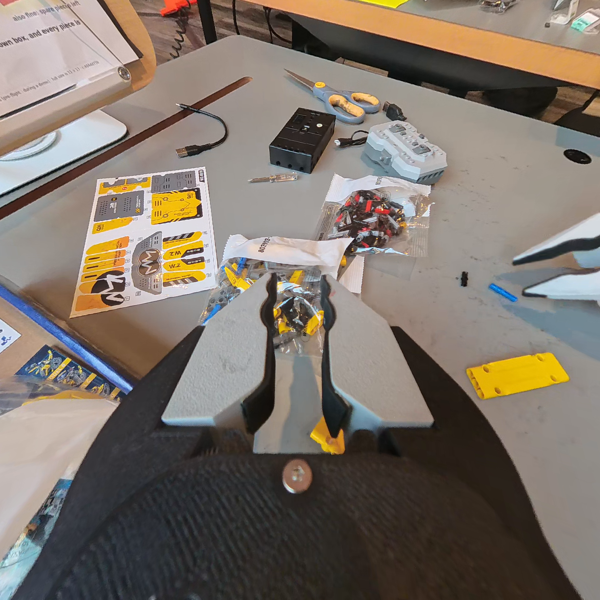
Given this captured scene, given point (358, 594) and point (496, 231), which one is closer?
point (358, 594)

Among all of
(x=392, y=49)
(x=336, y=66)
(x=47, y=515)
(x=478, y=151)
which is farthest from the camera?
(x=336, y=66)

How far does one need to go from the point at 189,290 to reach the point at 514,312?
0.989 ft

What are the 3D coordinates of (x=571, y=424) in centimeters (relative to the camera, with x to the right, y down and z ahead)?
(20.1, 9.2, 18.6)

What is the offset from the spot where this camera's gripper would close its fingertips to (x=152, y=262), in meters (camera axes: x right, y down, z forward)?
(-0.146, -0.022, 0.098)

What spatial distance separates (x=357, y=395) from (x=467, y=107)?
0.561 meters

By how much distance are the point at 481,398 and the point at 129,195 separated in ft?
1.334

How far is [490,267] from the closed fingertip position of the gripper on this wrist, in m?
0.221

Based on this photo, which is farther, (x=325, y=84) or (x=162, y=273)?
(x=325, y=84)

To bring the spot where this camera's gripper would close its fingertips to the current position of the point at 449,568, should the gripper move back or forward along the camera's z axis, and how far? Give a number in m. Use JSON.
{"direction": "back", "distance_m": 0.113}

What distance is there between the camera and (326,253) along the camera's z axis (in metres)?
0.224

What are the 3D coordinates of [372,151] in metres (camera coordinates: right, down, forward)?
(0.094, -0.190, 0.323)

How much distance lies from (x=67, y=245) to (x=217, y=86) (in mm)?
374

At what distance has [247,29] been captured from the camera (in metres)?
2.359

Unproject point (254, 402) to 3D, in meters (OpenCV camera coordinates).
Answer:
(-0.012, 0.028, 0.069)

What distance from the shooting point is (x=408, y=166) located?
0.284 meters

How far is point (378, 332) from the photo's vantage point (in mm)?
91

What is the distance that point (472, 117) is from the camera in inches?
15.89

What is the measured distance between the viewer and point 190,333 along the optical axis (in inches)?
3.55

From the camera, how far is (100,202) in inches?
11.42

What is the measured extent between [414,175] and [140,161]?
343 millimetres

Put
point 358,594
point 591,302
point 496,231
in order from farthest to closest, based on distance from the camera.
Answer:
point 496,231
point 591,302
point 358,594

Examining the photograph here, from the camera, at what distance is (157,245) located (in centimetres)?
26.1

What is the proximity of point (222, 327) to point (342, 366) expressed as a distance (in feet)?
0.149

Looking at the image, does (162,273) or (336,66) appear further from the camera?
(336,66)

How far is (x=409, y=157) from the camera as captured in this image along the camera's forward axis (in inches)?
11.36

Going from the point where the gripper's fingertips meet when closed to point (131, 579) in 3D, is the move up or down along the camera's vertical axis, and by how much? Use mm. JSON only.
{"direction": "down", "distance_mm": 57}
